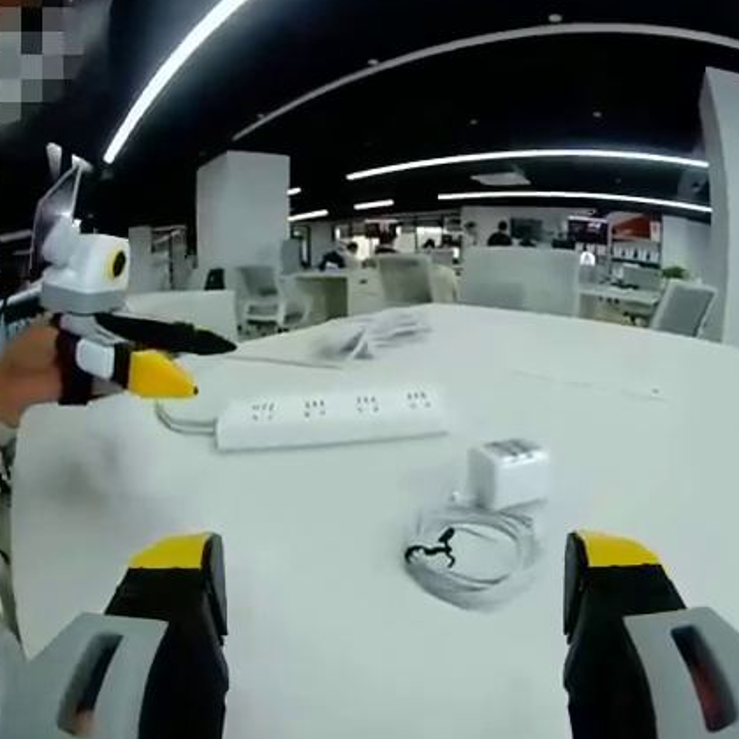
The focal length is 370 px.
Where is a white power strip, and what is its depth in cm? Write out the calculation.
Location: (402, 412)
Edges: (216, 426), (445, 411)
Apparent size = sqrt((445 - 216)**2 + (426 - 411)**2) = 229 px
Actual size ~ 20.4 cm
Distance from the camera = focal length * actual size / apparent size = 370 * 20.4 / 229 = 33.0 cm
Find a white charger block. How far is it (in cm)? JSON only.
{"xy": [511, 470], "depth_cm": 20.9}
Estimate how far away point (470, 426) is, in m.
0.347
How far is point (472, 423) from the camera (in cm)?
35.3
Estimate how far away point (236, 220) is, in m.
4.257
